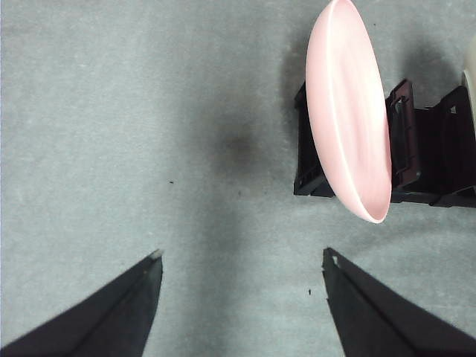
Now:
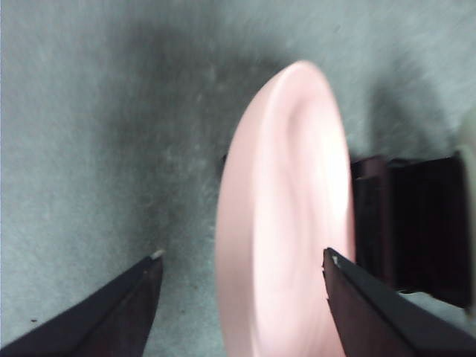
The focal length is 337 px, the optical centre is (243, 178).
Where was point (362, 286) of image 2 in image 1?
on the gripper
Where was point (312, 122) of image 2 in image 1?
[358, 61]
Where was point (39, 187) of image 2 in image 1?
[180, 103]
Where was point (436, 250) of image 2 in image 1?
[456, 159]
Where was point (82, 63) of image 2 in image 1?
[209, 35]
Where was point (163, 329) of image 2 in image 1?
[252, 201]
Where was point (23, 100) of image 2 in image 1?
[174, 53]
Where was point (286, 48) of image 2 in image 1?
hidden
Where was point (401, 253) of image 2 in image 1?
[429, 168]
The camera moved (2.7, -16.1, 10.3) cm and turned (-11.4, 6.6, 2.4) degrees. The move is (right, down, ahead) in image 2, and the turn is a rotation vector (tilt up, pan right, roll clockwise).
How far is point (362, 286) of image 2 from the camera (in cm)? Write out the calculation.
Match in image 1: it moves with the camera, so can't triangulate
Estimated depth ~ 9.2 cm
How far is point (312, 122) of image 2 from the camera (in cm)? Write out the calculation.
Match in image 1: (358, 61)
Lens distortion: small
Corrected for the turn = (358, 61) rotated by (11.4, -6.6, -2.4) degrees = (318, -20)
Disparity in y = -20 - 122 = -142 px
Pixels from centre = -20 - 178 = -198 px
Depth = (focal length * move down - pixels from centre * move ahead) / disparity = (337 * (-16.1) - (-198) * 10.3) / (-142) = (-5425.7 - (-2039.4)) / (-142) = -3386.3 / (-142) = 23.8 cm
